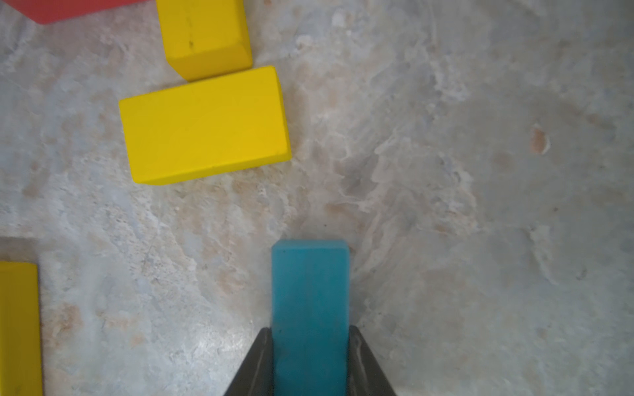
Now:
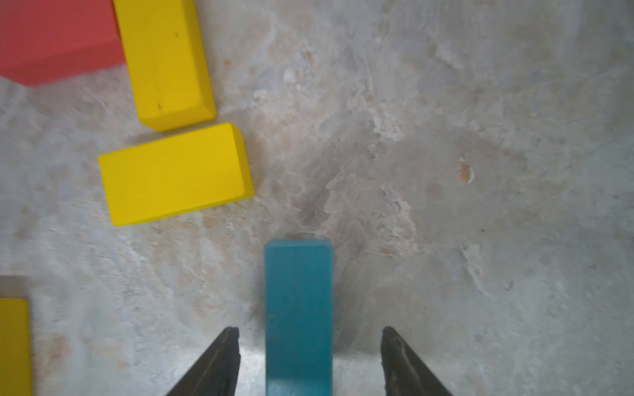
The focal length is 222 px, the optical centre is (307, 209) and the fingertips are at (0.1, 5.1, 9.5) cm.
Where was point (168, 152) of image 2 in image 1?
[199, 98]
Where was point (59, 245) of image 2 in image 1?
[72, 205]
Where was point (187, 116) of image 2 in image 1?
[221, 59]
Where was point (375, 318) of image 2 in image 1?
[422, 303]
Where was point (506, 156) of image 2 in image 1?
[590, 124]
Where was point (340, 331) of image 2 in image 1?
[382, 315]
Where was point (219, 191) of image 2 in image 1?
[256, 146]
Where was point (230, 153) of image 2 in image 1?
[272, 102]
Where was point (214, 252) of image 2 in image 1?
[243, 221]
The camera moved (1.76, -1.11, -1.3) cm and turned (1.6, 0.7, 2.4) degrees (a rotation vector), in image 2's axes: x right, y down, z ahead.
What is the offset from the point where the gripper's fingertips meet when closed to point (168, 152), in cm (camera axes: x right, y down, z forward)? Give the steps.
Same point in image 1: (199, 98)
Lens distortion: small
With the camera's turn undone = (199, 98) rotated by (-1.6, -0.7, -2.4) degrees = (193, 110)
Shift in y = 110 - 152 = -42 px
Pixels from centre = 110 - 209 = -99 px
Depth = (focal length · move down - pixels from centre · move ahead) / shift = (222 · (-1.11) - (-99) · (-1.3)) / (-42) = (-246.42 - 128.7) / (-42) = -375.12 / (-42) = 8.9 cm
Right of the camera = (x - centre x) · depth / focal length = (168 - 307) · 8.9 / 222 = -5.6 cm
Down from the camera = (y - centre y) · depth / focal length = (152 - 209) · 8.9 / 222 = -2.3 cm
Offset = (right, down, depth) - fingertips = (-5.6, -2.3, 8.9) - (0.1, 5.1, 9.5) = (-5.7, -7.4, -0.6) cm
If I closed now, would that point be between the fingertips? no
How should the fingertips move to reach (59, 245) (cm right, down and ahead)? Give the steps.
Same point in image 1: (72, 205)
Lens distortion: small, but non-square pixels can throw off triangulation
Depth ≈ 11.4 cm
Right of the camera ≈ -12.7 cm
Down from the camera ≈ 1.6 cm
Offset = (right, down, depth) - fingertips = (-12.7, 1.6, 11.4) - (0.1, 5.1, 9.5) = (-12.8, -3.5, 1.9) cm
If I closed now, would that point be between the fingertips? no
